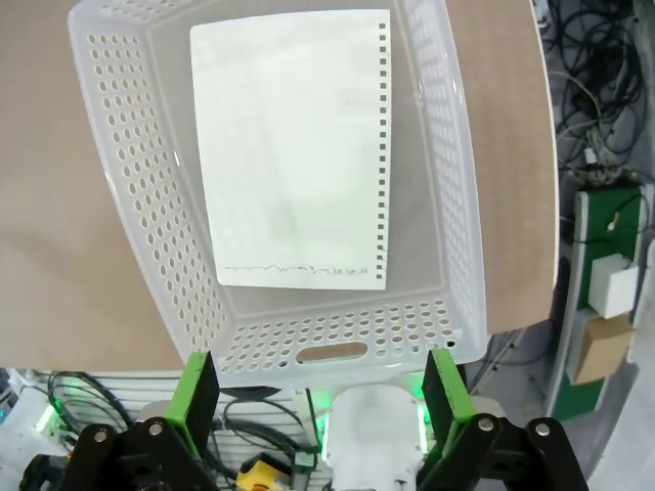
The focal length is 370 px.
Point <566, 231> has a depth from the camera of 44.3 in.
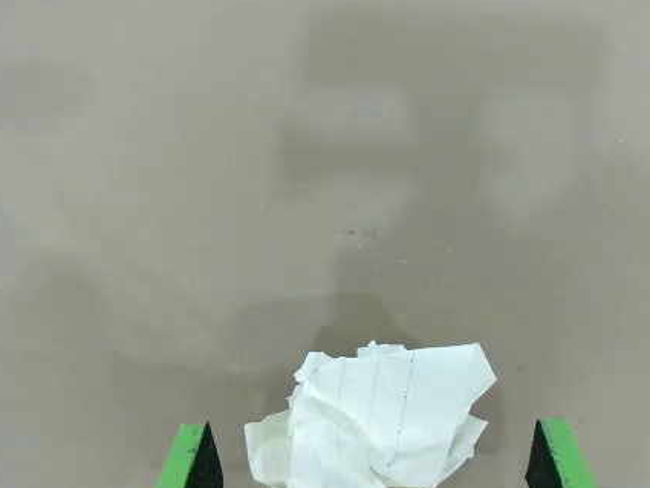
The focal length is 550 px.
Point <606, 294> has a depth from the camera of 5.5 in.
